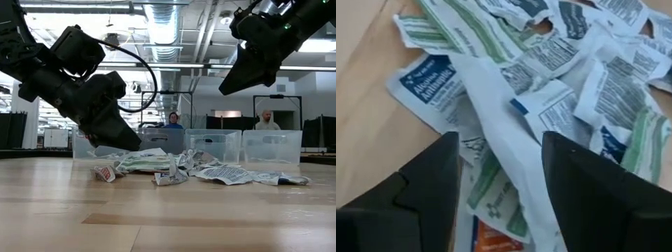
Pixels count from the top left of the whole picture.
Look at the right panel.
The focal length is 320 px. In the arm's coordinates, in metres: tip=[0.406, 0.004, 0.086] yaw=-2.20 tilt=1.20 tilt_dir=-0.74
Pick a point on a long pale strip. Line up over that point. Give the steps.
Long pale strip: pixel (500, 110)
Where the gripper would land: (479, 194)
Gap right in the picture ≈ 0.005 m
Gap up in the picture ≈ 0.031 m
Picture right, in the arm's axes = (cos(yaw), sin(yaw)) = (cos(-2.20), sin(-2.20)) = (-0.589, -0.808)
Picture up, in the arm's axes = (-sin(yaw), cos(yaw)) = (0.808, -0.589)
Move = gap right * picture right + gap up * picture up = 0.005 * (-0.589, -0.808) + 0.031 * (0.808, -0.589) = (0.022, -0.022) m
Target = tip + move = (0.406, 0.004) + (0.022, -0.022) = (0.428, -0.018) m
Length of the move = sqrt(0.022^2 + (-0.022)^2) = 0.031 m
Already lined up (within 0.02 m)? 0.031 >= 0.02, so no
